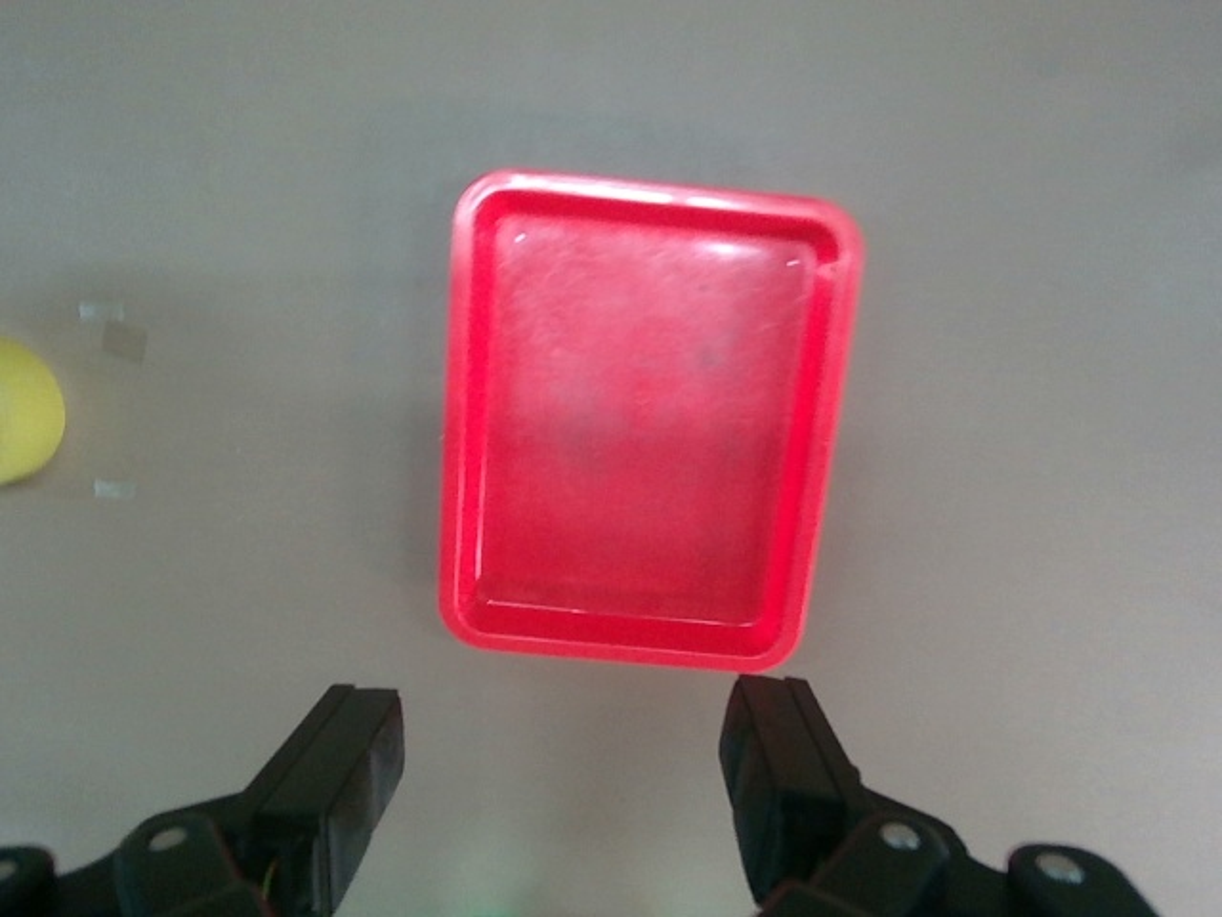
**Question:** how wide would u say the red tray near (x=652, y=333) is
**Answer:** That'd be about 263 millimetres.

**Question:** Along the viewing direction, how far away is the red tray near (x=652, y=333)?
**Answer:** It's about 517 millimetres away.

